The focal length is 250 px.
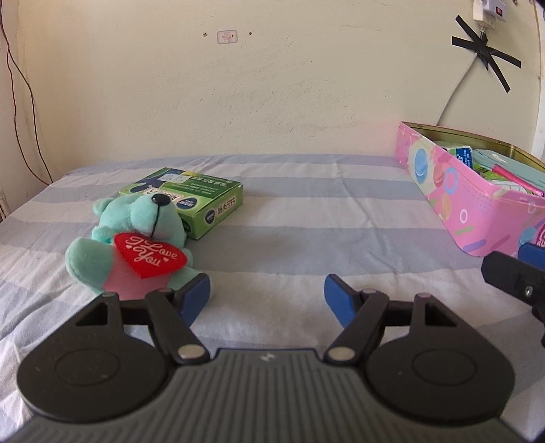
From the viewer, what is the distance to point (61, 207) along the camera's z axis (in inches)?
12.32

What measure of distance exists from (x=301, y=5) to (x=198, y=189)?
0.347 meters

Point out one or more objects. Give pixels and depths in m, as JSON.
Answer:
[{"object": "green flat box", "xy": [191, 197], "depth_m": 0.239}, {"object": "pink biscuit tin", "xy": [467, 211], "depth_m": 0.181}, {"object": "teal teddy bear", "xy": [133, 245], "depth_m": 0.140}, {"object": "bed", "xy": [306, 218], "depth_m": 0.252}]

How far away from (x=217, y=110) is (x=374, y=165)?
285 mm

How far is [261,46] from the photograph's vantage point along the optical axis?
351 millimetres

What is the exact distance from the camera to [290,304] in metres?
0.163

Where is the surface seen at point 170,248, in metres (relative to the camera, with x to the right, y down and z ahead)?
(-0.064, 0.020, 0.162)

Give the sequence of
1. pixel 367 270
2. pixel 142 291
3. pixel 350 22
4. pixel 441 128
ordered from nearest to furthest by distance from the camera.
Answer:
pixel 142 291 < pixel 367 270 < pixel 350 22 < pixel 441 128

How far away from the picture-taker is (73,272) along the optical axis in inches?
4.29

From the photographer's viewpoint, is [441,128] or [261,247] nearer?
[261,247]

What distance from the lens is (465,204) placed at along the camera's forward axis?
0.184m

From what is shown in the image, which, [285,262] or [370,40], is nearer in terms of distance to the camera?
[285,262]

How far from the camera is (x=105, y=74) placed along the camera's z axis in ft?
1.227

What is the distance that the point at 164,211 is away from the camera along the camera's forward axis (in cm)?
15.7

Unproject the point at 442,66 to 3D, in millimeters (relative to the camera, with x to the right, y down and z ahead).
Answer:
(331, -285, 323)

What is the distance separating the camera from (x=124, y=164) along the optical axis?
1.490 feet

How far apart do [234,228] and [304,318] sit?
0.387 ft

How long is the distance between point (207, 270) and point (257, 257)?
4.2 centimetres
